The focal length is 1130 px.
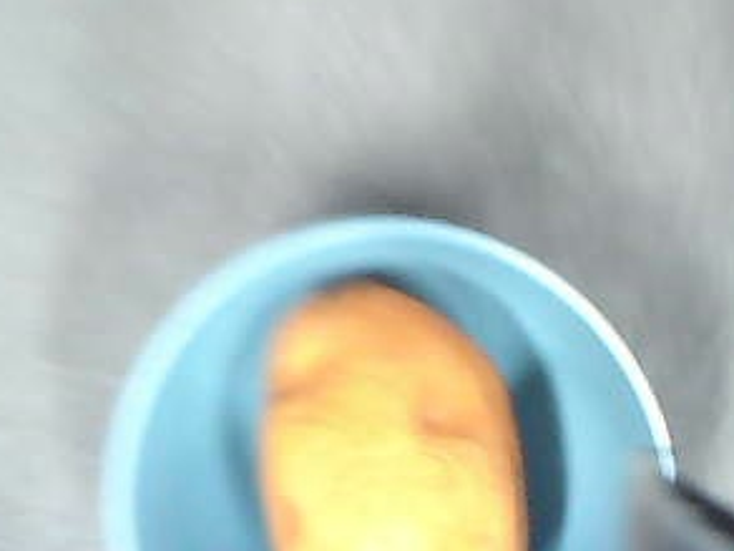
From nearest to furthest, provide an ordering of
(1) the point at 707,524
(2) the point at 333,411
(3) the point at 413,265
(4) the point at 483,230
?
(1) the point at 707,524 < (2) the point at 333,411 < (3) the point at 413,265 < (4) the point at 483,230

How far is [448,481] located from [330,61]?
0.409 ft

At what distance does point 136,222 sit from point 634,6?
0.473 ft

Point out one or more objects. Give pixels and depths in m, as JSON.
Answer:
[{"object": "potato", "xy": [395, 494], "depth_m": 0.236}]

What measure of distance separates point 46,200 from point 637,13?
16.6 cm

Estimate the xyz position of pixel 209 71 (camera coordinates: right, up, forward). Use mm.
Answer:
(-43, 56, 307)

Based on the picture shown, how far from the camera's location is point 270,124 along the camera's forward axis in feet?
1.003

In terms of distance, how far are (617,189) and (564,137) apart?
1.9 cm

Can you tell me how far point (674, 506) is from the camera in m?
0.104

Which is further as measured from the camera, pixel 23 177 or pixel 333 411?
pixel 23 177

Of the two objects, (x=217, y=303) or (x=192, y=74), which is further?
(x=192, y=74)

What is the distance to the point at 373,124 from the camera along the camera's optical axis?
304mm

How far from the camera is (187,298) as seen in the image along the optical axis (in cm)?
30.5

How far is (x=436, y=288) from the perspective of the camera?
27.9 cm

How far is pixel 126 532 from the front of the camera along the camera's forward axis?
0.249 meters

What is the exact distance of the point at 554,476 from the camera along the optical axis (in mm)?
280

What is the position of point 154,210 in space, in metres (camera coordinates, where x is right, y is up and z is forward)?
(-0.058, 0.018, 0.307)

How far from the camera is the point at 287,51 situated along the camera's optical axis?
0.306 meters
